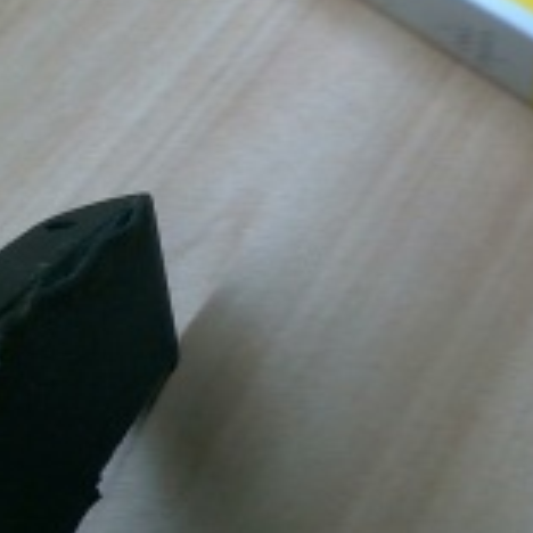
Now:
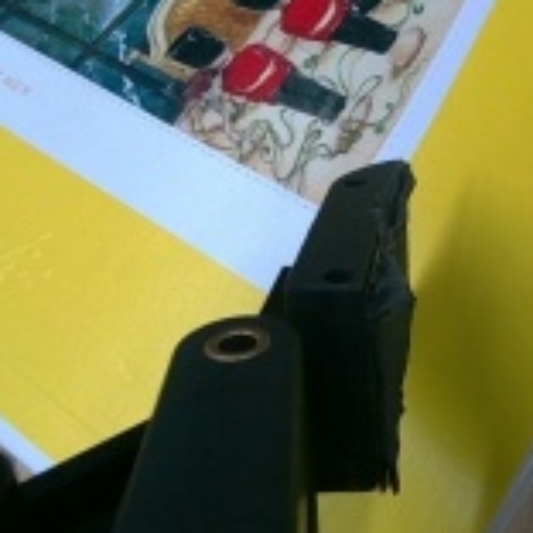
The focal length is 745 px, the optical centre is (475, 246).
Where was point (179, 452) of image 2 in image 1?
on the gripper
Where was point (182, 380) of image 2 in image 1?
on the gripper
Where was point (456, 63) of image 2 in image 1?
out of view
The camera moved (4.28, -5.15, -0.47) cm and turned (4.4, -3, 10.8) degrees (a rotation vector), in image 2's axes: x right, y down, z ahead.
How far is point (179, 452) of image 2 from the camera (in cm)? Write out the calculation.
Same point in image 1: it moves with the camera, so can't triangulate
Depth ≈ 5.7 cm
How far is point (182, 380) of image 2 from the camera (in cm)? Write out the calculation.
Same point in image 1: it moves with the camera, so can't triangulate
Depth ≈ 6.5 cm
